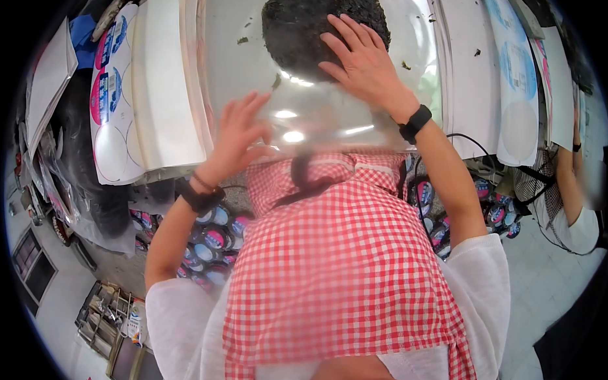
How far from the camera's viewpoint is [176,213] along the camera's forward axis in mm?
274

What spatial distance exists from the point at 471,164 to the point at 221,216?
1.593 metres

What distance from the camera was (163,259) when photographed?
0.793ft

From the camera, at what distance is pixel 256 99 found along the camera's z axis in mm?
302

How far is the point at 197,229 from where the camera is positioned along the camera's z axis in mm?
1181

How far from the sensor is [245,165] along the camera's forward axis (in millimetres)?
325

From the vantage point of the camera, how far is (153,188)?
20.71 inches

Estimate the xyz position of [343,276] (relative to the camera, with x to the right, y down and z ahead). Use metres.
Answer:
(0.032, 0.071, 0.150)

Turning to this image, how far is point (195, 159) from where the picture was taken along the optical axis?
0.341 m

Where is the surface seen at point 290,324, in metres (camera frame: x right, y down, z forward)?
(-0.012, 0.106, 0.133)

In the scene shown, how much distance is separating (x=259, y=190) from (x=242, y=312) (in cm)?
24.9

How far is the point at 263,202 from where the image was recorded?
1.123 ft

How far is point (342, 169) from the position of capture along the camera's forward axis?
0.301m

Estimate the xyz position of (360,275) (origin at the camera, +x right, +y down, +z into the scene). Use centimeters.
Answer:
(4.6, 7.0, 15.0)
